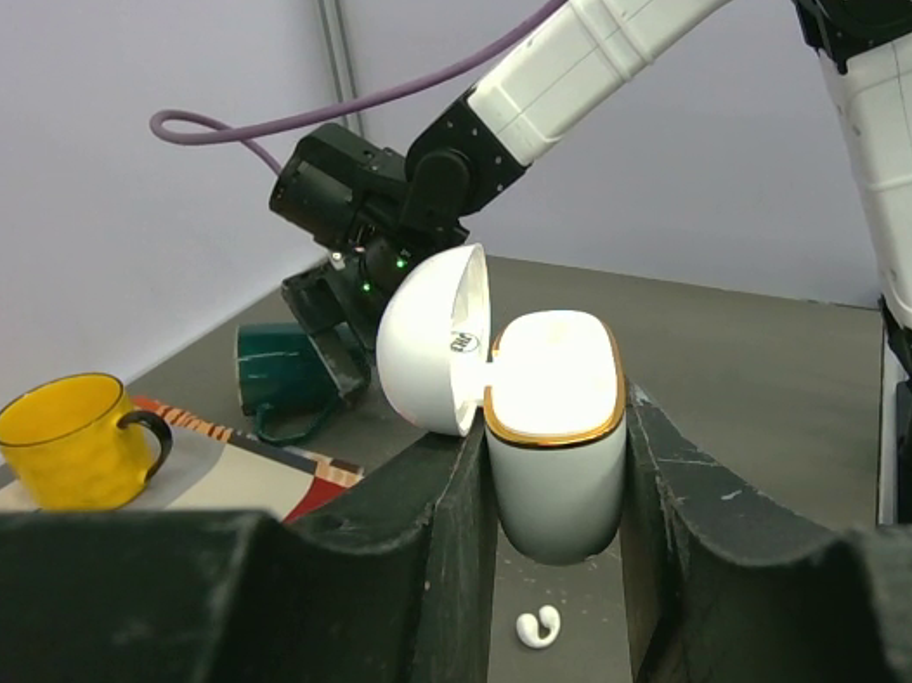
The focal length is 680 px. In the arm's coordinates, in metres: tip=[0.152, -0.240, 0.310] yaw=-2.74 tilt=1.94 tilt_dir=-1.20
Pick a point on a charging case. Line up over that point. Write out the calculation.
Charging case: at (552, 390)
Spot straight below the gripper: (559, 396)
Error right in the picture ≈ 0.000 m
Error up in the picture ≈ -0.025 m
Picture right, in the arm's axes = (cos(yaw), sin(yaw)) = (cos(-2.74), sin(-2.74)) = (-0.920, -0.391)
Picture up, in the arm's axes = (-sin(yaw), cos(yaw)) = (0.391, -0.920)
Move = error right × picture right + error up × picture up = 0.000 × (-0.920, -0.391) + (-0.025) × (0.391, -0.920) = (-0.010, 0.023) m
Target = tip + move = (0.152, -0.240) + (-0.010, 0.023) = (0.142, -0.217) m
Length of the move = √((-0.010)² + 0.023²) = 0.025 m
Lined up already (within 0.02 m)? 0.025 ≥ 0.02, so no
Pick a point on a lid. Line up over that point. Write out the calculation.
Lid: at (436, 325)
Spot straight below the gripper: (559, 396)
Error right in the picture ≈ -0.019 m
Error up in the picture ≈ -0.021 m, ignoring height (the point only appears above the landing spot because of the viewpoint)
Picture right, in the arm's axes = (cos(yaw), sin(yaw)) = (cos(-2.74), sin(-2.74)) = (-0.920, -0.391)
Picture up, in the arm's axes = (-sin(yaw), cos(yaw)) = (0.391, -0.920)
Move = error right × picture right + error up × picture up = -0.019 × (-0.920, -0.391) + (-0.021) × (0.391, -0.920) = (0.009, 0.027) m
Target = tip + move = (0.152, -0.240) + (0.009, 0.027) = (0.161, -0.213) m
Length of the move = √(0.009² + 0.027²) = 0.028 m
Lined up already (within 0.02 m)? 0.028 ≥ 0.02, so no
